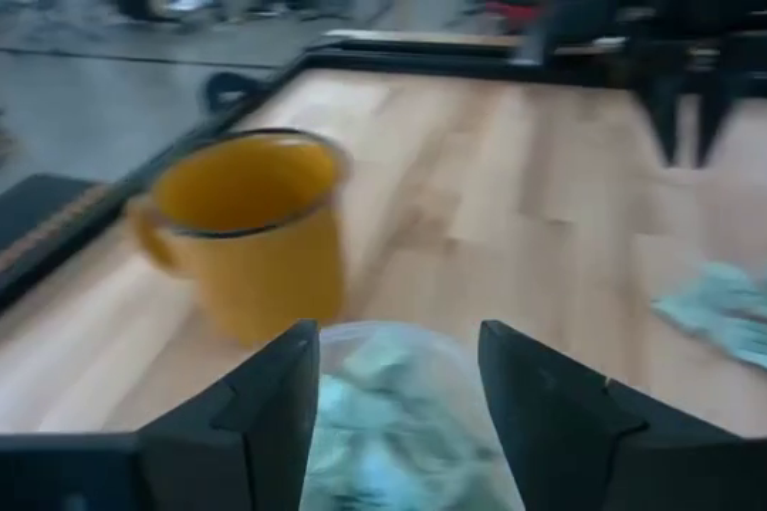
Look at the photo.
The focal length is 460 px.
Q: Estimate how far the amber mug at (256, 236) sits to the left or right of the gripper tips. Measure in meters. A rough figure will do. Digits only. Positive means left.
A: 0.06
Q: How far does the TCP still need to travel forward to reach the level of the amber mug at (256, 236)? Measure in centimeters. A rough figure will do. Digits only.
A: 11
